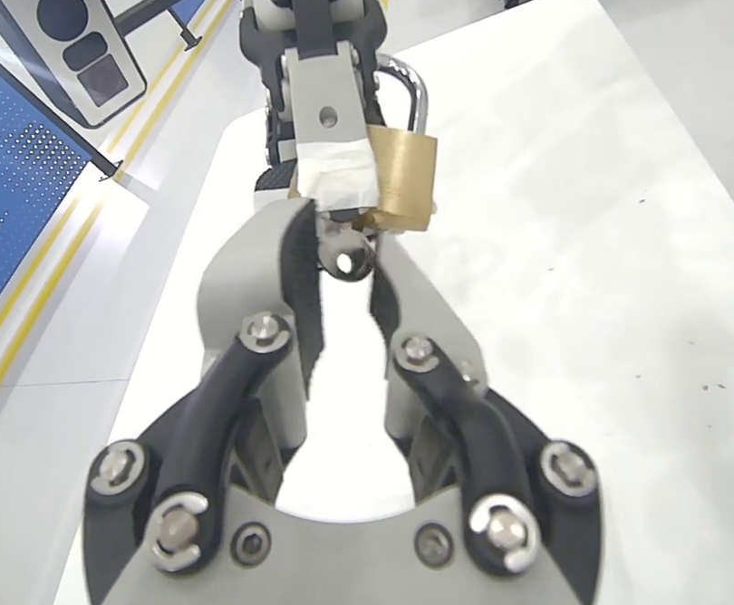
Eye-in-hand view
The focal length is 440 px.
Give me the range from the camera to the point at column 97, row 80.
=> Approximately 6.2 inches.
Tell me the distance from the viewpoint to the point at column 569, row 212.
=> Approximately 14.4 inches.
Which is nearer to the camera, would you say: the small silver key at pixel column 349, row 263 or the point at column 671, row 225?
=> The small silver key at pixel column 349, row 263.
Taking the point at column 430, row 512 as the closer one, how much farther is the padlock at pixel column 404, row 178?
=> Approximately 2.4 inches.
